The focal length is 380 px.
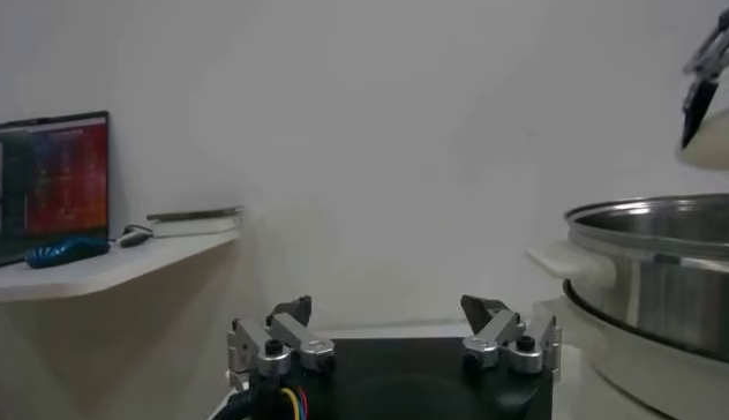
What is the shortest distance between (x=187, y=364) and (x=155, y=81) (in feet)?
1.836

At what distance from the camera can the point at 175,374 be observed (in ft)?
2.544

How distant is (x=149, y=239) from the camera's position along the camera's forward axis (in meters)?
0.655

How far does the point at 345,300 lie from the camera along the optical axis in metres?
0.699

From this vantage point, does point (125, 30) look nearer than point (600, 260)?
No

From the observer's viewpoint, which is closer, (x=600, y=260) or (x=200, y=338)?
(x=600, y=260)

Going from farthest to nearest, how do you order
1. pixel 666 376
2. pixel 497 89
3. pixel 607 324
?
pixel 497 89 → pixel 607 324 → pixel 666 376

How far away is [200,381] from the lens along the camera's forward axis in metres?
0.768

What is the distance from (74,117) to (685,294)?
37.07 inches

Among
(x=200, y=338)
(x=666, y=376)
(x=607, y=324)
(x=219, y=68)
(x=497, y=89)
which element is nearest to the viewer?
(x=666, y=376)

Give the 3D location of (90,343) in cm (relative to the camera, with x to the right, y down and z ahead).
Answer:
(-58.3, 28.3, 79.9)

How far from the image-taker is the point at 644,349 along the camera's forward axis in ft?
0.855

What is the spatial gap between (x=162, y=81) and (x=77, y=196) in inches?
10.78

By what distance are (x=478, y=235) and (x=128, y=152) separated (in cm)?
67.8

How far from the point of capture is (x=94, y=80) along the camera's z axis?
73.1 cm

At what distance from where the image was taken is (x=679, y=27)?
0.577 metres

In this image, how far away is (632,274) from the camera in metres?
0.265

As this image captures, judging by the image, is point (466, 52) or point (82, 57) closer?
point (466, 52)

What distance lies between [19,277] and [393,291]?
1.699 feet

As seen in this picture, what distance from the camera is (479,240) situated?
652 mm

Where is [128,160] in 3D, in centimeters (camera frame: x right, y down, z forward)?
(-46.0, -9.5, 73.7)

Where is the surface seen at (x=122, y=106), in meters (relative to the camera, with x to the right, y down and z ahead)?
(-0.466, -0.199, 0.728)

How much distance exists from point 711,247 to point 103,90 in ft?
2.989
